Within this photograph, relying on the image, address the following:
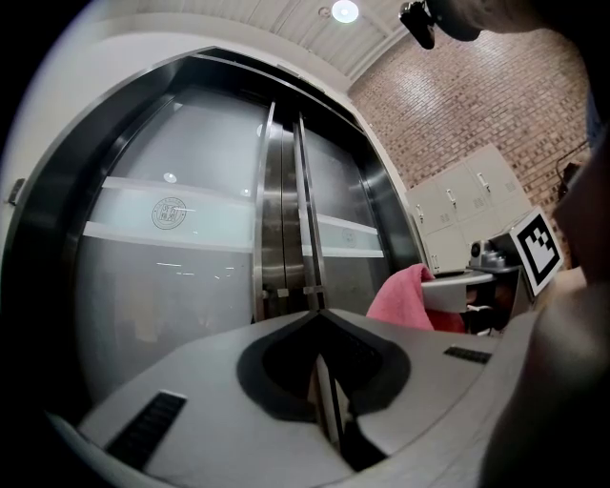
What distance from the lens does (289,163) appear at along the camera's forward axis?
0.786 meters

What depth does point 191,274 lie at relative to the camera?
38.8cm

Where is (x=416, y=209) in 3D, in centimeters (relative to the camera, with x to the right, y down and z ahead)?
(89.0, -27.1, 104.6)

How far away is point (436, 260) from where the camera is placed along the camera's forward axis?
88.6 cm

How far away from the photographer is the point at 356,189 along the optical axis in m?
1.147

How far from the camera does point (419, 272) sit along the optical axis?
12.9cm

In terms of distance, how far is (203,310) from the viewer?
372mm

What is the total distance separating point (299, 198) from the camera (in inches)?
29.26

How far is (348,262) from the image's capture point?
791mm

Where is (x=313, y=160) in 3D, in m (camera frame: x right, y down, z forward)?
(0.016, -0.592, 0.972)

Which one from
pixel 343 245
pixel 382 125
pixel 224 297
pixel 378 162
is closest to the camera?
pixel 224 297

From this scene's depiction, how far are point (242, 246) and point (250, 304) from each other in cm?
21.3

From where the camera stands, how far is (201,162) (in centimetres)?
51.9

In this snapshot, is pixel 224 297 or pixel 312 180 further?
pixel 312 180

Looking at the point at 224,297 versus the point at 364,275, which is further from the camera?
the point at 364,275

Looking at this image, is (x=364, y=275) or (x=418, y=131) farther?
(x=418, y=131)

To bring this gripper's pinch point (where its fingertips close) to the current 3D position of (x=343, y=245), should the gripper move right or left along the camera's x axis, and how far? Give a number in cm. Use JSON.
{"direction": "right", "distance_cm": 18.1}

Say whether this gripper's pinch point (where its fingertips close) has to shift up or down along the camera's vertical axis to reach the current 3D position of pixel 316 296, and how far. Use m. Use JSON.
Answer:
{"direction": "down", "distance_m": 0.165}

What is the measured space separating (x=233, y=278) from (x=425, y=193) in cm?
144.9

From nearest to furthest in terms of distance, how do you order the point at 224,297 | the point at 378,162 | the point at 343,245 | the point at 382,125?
1. the point at 224,297
2. the point at 343,245
3. the point at 378,162
4. the point at 382,125

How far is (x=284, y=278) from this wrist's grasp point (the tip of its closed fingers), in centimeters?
45.9

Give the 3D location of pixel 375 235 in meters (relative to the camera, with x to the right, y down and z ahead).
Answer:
(0.488, -0.040, 1.039)

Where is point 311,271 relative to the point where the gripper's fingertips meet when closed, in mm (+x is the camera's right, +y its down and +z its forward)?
(-6, 78, 510)

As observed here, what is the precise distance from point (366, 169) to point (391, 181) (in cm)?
31.3

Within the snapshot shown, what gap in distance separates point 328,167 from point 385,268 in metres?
0.880

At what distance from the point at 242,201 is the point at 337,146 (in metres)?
1.210

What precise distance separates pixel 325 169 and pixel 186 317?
1.153 metres
